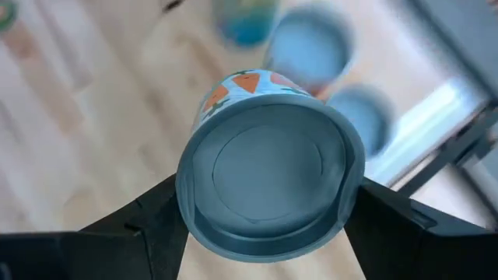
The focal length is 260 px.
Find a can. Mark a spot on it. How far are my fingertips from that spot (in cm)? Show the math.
Where the fingertips would meet: at (272, 183), depth ~ 10.9 cm
Can: at (268, 183), depth ~ 9.5 cm
Forward = object depth - fingertip depth = 9.5 - 10.9 = -1.4 cm
Right of the fingertips ~ -0.3 cm
Down from the fingertips ~ -0.2 cm
Straight-line distance = sqrt(forward**2 + right**2 + down**2) = sqrt((-1.4)**2 + (-0.3)**2 + (-0.2)**2) = 1.4 cm
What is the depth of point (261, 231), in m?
0.100
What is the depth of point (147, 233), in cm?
6.1
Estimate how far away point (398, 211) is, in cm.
6.9
